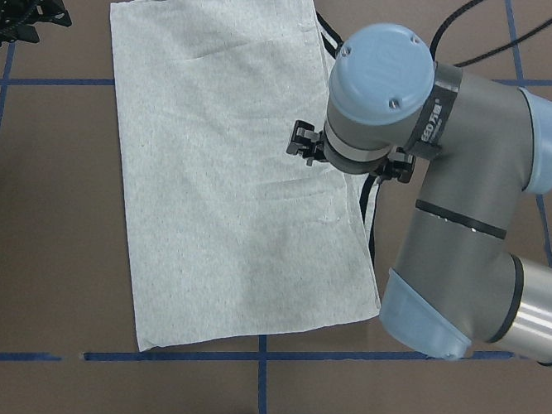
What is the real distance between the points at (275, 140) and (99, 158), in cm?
26.0
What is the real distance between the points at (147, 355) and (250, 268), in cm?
17.3
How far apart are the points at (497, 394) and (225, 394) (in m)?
0.349
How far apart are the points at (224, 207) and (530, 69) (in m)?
0.523
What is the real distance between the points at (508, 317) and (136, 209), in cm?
52.7
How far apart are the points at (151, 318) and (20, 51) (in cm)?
47.1
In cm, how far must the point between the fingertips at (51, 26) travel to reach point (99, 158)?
20.5
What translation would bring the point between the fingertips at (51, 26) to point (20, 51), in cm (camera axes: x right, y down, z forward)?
-11.6, 0.3, 16.9
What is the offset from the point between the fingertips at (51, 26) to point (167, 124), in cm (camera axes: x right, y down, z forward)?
12.5, 11.9, 12.3
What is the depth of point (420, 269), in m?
0.454
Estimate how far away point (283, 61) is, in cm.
90.3
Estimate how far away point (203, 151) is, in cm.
85.4
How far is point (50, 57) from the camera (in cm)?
90.7
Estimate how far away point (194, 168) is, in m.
0.842
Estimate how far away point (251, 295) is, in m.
0.773
